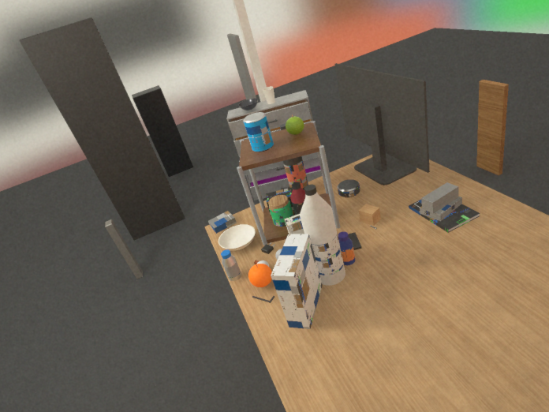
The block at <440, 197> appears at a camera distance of 1.21 meters.
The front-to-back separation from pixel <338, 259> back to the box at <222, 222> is 0.42 meters.
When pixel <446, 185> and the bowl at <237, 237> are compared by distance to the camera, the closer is pixel <446, 185>.
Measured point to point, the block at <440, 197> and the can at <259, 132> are 0.60 meters apart.
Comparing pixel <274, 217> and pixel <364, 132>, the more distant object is pixel <364, 132>.
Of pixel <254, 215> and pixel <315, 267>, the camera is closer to pixel <315, 267>.
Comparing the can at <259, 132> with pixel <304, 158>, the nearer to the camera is the can at <259, 132>.
